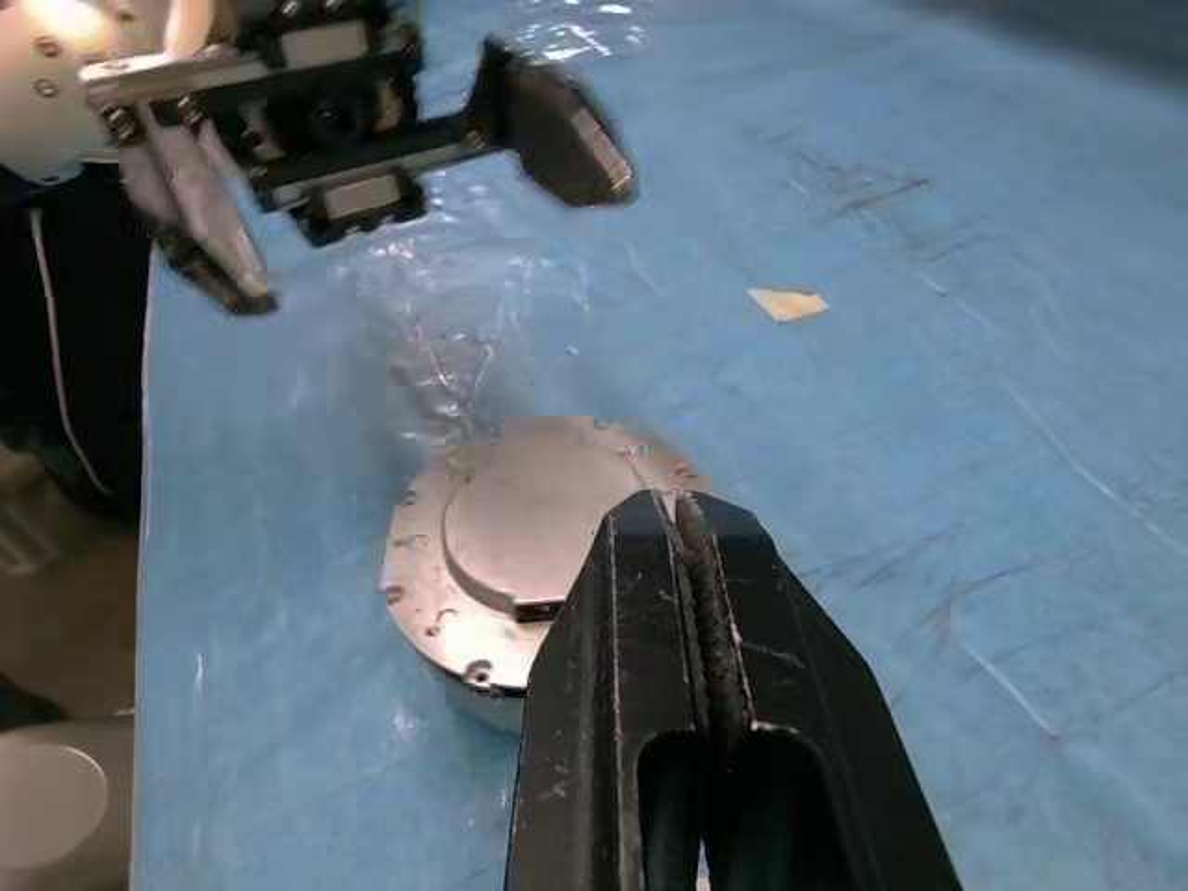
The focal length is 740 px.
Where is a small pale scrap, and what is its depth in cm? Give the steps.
Location: (789, 303)
Edges: (760, 305), (826, 305)
Span in pixels = 826 - 760 = 66 px
True span ≈ 2.8 cm
Depth = focal length × true span / span in pixels = 740 × 2.8 / 66 = 31.4 cm
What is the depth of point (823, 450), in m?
0.255
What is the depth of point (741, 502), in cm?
24.5
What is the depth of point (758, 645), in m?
0.067
